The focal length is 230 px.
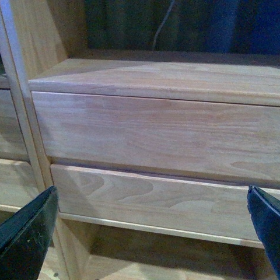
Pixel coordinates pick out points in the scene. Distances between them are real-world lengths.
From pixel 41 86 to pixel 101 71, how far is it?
4.37 inches

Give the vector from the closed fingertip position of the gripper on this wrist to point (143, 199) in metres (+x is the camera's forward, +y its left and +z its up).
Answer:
(0.371, -0.003, -0.097)

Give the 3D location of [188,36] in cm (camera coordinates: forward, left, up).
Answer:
(67.5, -14.0, 29.7)

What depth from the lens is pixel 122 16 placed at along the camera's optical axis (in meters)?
0.668

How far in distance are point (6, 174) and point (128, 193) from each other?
0.278 meters

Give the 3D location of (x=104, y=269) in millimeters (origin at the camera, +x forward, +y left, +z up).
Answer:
(809, 125, -461)

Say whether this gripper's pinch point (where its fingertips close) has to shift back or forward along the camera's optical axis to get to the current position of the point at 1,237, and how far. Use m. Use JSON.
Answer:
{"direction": "back", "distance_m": 0.034}

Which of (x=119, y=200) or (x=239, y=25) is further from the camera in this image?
(x=239, y=25)

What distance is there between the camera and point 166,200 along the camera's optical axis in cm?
46.4

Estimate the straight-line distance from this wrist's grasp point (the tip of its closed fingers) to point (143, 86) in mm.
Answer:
270

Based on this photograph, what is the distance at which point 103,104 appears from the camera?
370 millimetres

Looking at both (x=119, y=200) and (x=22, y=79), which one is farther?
(x=119, y=200)

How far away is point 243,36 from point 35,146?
0.614 metres

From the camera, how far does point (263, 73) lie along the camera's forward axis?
426mm

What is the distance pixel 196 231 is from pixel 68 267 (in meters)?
0.414

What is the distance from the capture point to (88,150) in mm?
425

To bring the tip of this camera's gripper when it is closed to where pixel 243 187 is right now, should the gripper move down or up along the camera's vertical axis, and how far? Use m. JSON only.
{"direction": "down", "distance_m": 0.062}

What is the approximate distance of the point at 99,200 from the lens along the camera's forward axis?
1.632 ft

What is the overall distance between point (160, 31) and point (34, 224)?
697 mm

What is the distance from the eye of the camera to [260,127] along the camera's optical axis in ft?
1.151

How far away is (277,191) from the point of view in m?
0.412

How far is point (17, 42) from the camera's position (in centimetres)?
34.2

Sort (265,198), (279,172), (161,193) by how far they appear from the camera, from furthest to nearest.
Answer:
(161,193), (279,172), (265,198)

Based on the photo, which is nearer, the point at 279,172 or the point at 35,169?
the point at 279,172

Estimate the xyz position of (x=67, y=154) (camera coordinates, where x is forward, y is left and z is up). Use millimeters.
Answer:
(439, 139, -27)

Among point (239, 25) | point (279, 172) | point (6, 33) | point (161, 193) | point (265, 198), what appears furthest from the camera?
point (239, 25)

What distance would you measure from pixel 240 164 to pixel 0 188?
521mm
